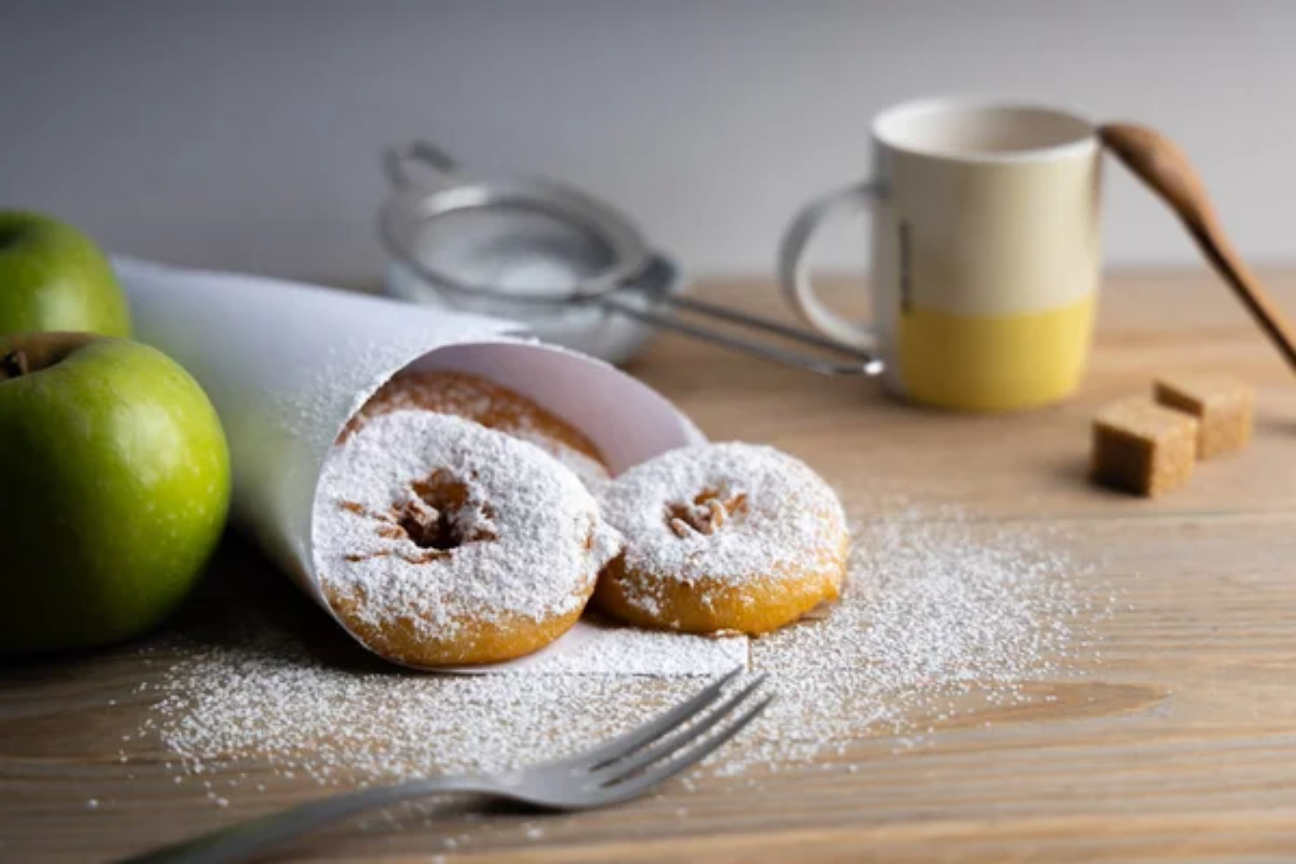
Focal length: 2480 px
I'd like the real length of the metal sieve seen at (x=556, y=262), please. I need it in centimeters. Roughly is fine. 19 centimeters
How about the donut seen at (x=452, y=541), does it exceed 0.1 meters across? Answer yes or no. No
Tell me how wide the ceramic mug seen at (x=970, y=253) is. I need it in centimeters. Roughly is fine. 10 centimeters
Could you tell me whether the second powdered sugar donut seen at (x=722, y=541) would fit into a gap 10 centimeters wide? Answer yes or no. Yes
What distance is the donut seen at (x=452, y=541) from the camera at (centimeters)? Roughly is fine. 70 centimeters
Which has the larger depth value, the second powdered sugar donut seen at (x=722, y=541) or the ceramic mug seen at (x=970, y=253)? The ceramic mug
